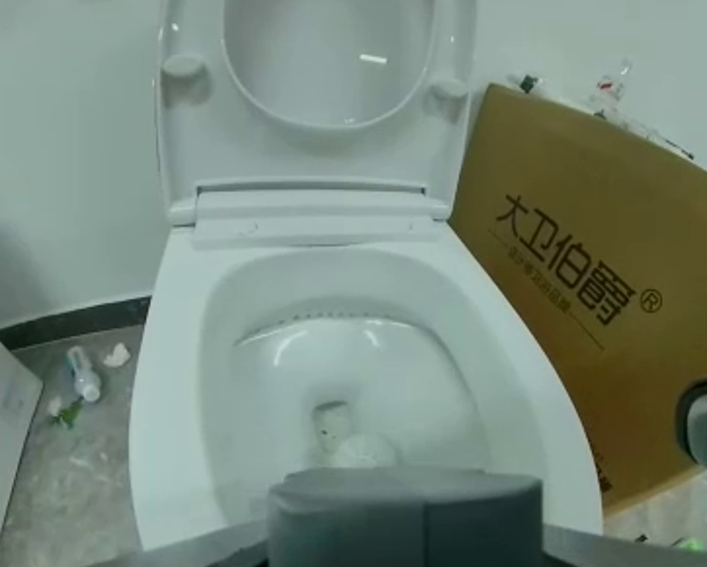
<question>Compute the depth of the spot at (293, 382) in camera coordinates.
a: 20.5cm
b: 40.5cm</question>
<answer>b</answer>
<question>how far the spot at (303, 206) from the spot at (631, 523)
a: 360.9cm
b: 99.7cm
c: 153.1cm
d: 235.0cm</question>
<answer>b</answer>
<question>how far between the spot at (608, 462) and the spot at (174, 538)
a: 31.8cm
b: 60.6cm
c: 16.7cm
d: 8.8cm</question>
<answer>b</answer>
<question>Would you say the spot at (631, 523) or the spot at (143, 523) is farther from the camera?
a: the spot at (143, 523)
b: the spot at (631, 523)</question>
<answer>b</answer>
